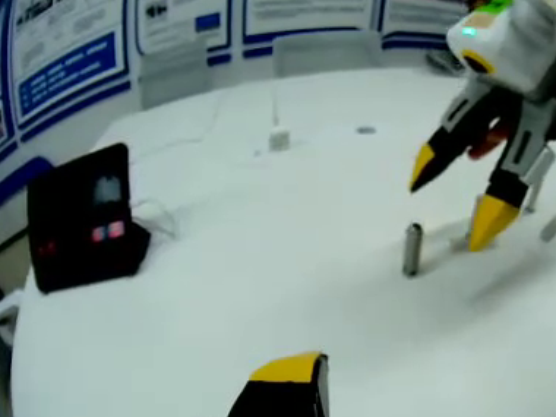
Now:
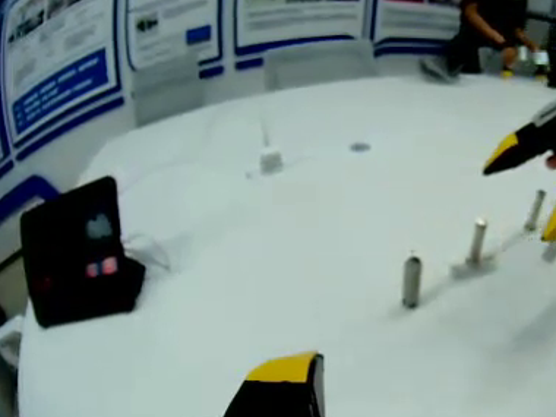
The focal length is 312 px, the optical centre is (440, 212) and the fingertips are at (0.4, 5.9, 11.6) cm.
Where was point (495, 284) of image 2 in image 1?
[494, 257]
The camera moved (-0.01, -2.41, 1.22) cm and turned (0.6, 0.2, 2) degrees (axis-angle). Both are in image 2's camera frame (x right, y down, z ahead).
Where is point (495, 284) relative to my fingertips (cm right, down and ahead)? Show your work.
In image 1: (494, 257)
Lens distortion: small
Corrected for the turn = (494, 257) rotated by (-0.6, -0.2, -2) degrees = (495, 258)
Parallax in y = 258 - 284 = -26 px
Pixels from centre = 258 - 212 = 46 px
Depth = (focal length × move down - pixels from centre × move ahead) / parallax = (312 × (-2.41) - 46 × 1.22) / (-26) = (-751.92 - 56.12) / (-26) = -808.04 / (-26) = 31.1 cm
Right of the camera ≈ 5.7 cm
Down from the camera ≈ 7.4 cm
From the fingertips = (right, down, depth) - fingertips = (5.7, 7.4, 31.1) - (0.4, 5.9, 11.6) = (5.3, 1.5, 19.5) cm
Would the fingertips close on that exact spot? no
